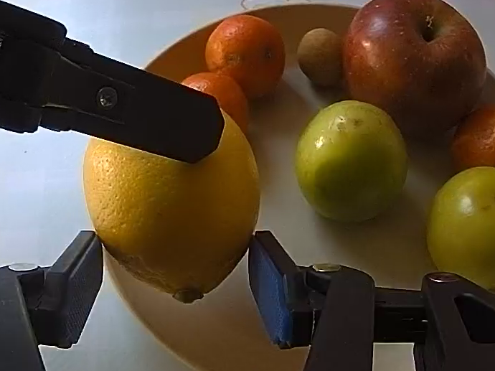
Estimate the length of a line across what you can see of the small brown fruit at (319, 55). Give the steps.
Actual size ≈ 2.8 cm
Opposite edges: (319, 28), (319, 86)
Size in the image = 86 − 28 = 58 px
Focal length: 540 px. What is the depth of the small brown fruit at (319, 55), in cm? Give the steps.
Depth = focal length × actual size / size in the image = 540 × 2.8 / 58 = 26.1 cm
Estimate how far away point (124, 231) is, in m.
0.13
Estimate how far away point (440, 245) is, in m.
0.17
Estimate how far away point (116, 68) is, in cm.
11.9
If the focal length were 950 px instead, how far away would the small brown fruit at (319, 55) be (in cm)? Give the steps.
Depth = focal length × actual size / size in the image = 950 × 2.8 / 58 = 45.9 cm
